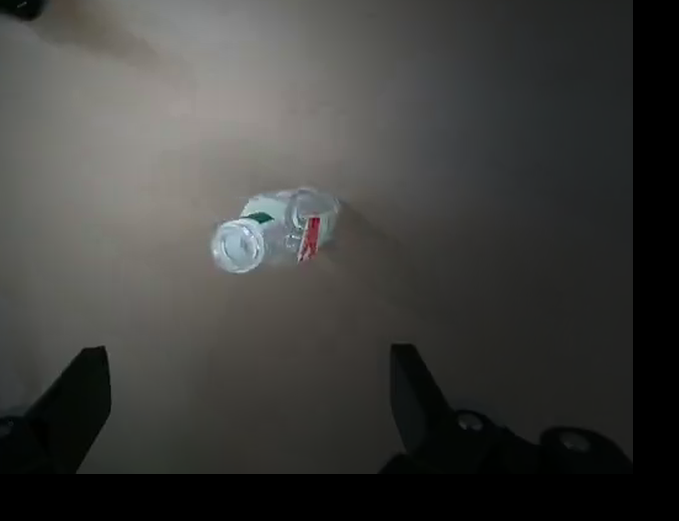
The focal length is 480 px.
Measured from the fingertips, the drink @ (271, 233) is 24.1 cm away.
